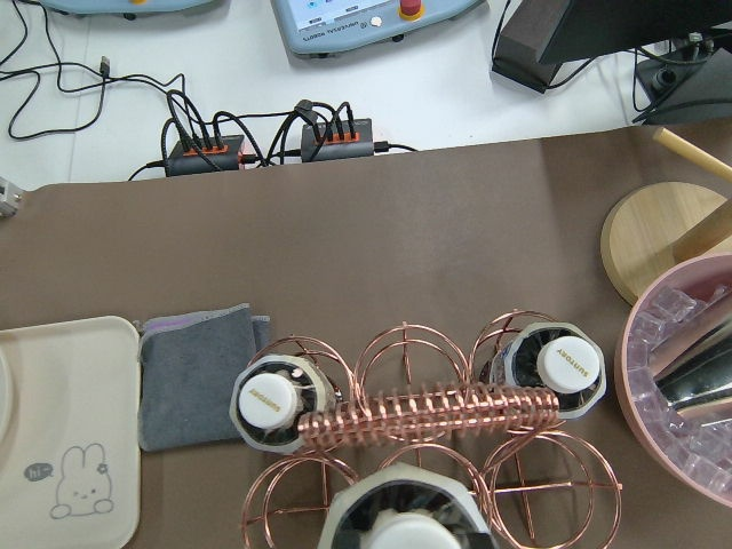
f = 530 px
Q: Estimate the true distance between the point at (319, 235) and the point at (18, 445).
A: 36 cm
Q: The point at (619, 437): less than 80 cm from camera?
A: yep
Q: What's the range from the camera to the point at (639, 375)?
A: 42 cm
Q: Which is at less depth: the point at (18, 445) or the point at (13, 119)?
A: the point at (18, 445)
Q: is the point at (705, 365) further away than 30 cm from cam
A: yep
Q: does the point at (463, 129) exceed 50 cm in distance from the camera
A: yep
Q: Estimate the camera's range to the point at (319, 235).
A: 56 cm
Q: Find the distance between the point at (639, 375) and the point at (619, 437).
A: 9 cm
